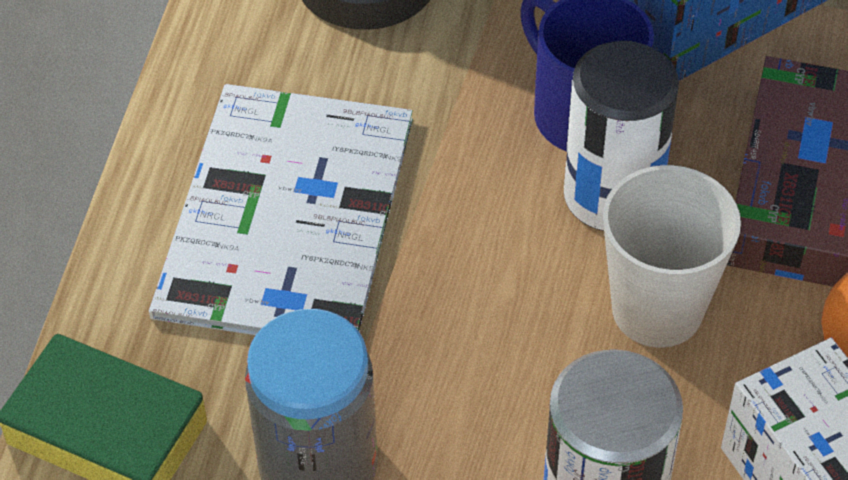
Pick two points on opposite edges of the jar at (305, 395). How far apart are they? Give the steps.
True size ~ 7.0 cm
Endpoints: (248, 399), (373, 392)
Size in the image = sqrt((373 - 248)**2 + (399 - 392)**2) = 125 px
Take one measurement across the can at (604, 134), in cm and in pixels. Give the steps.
True size ~ 6.4 cm
Endpoints: (569, 130), (670, 142)
Size in the image = sqrt((670 - 569)**2 + (142 - 130)**2) = 102 px
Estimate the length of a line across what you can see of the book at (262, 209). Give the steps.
True size ~ 13.6 cm
Endpoints: (189, 191), (381, 239)
Size in the image = sqrt((381 - 189)**2 + (239 - 191)**2) = 198 px
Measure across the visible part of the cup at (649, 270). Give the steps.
True size ~ 11.4 cm
Endpoints: (623, 331), (693, 170)
Size in the image = sqrt((693 - 623)**2 + (331 - 170)**2) = 176 px
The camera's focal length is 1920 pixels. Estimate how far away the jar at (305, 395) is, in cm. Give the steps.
Distance = focal length * true size / size in the image = 1920 * 7.0 / 125 = 107.5 cm
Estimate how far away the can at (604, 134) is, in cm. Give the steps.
Distance = focal length * true size / size in the image = 1920 * 6.4 / 102 = 120.5 cm
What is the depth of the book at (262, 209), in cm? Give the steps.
Distance = focal length * true size / size in the image = 1920 * 13.6 / 198 = 131.9 cm
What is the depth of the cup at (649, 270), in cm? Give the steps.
Distance = focal length * true size / size in the image = 1920 * 11.4 / 176 = 124.4 cm
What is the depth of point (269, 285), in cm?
124.4
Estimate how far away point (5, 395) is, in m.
1.669
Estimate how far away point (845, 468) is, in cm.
108.3
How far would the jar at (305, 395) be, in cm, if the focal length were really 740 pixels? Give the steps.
Distance = focal length * true size / size in the image = 740 * 7.0 / 125 = 41.4 cm
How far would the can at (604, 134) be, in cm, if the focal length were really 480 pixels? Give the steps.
Distance = focal length * true size / size in the image = 480 * 6.4 / 102 = 30.1 cm
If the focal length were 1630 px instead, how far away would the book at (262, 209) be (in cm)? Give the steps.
Distance = focal length * true size / size in the image = 1630 * 13.6 / 198 = 112.0 cm
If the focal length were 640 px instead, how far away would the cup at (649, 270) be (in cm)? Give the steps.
Distance = focal length * true size / size in the image = 640 * 11.4 / 176 = 41.5 cm
